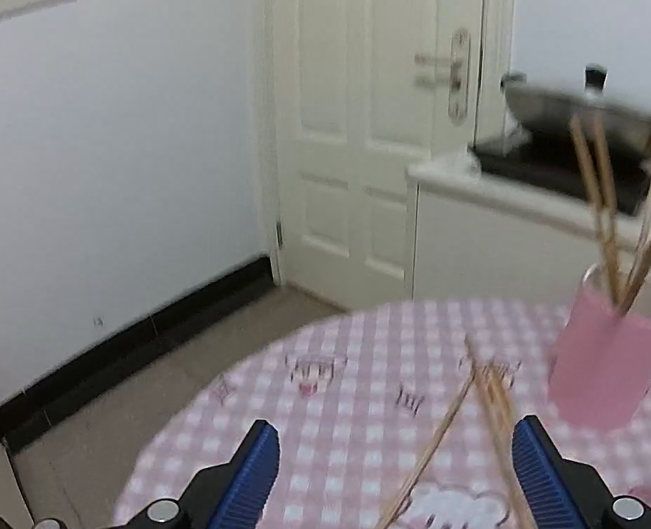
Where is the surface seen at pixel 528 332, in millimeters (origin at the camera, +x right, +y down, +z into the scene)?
(195, 64, 383)

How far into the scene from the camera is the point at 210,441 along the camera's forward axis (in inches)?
11.77

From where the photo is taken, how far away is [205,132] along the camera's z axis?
59.91 inches

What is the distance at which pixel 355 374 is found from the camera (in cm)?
35.5

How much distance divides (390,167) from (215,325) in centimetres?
90.0

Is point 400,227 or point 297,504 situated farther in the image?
point 400,227

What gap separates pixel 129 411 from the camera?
4.118 feet

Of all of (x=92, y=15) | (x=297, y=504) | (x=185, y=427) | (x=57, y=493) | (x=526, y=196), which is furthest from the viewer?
(x=92, y=15)

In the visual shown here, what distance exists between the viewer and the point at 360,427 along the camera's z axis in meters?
0.303

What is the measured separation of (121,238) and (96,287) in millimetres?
194

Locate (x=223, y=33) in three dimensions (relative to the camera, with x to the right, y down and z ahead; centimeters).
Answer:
(-40.2, -85.2, 141.2)

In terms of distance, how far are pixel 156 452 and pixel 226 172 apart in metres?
1.470

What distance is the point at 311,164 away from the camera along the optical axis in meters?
1.532

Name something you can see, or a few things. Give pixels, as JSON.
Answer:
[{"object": "frying pan", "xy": [586, 115]}]

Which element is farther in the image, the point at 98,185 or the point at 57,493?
the point at 98,185

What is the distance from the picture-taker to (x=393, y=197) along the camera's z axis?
1.325m

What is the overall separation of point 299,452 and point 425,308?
0.212m

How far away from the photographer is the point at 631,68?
0.697 m
